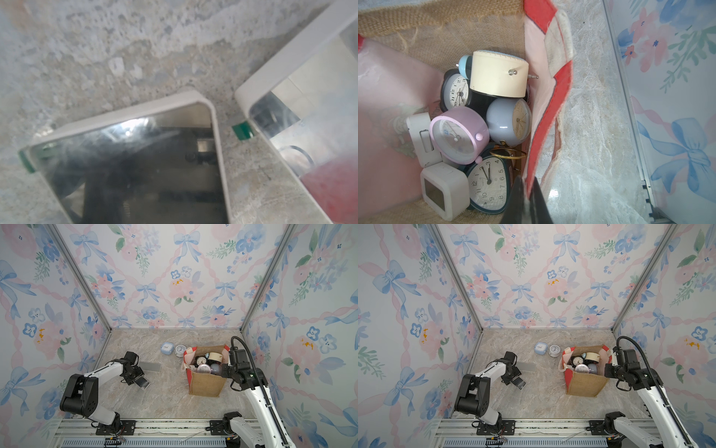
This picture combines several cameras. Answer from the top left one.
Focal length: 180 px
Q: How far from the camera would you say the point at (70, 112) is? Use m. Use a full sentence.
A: The camera is separated from the point at (70, 112) by 0.070 m.
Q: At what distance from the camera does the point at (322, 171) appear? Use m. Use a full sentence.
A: Relative to the camera, the point at (322, 171) sits at a depth of 0.077 m.
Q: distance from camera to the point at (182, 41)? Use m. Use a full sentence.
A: Measured from the camera, the point at (182, 41) is 0.073 m away.
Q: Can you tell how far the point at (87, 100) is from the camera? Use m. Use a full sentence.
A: From the lens, the point at (87, 100) is about 0.070 m away.
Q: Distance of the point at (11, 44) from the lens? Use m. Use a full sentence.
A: From where the picture was taken, the point at (11, 44) is about 0.062 m away.
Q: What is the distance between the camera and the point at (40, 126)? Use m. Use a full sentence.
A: The camera sees the point at (40, 126) at a depth of 0.069 m.
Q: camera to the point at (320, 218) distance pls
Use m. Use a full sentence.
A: Judging by eye, the point at (320, 218) is 0.117 m from the camera.
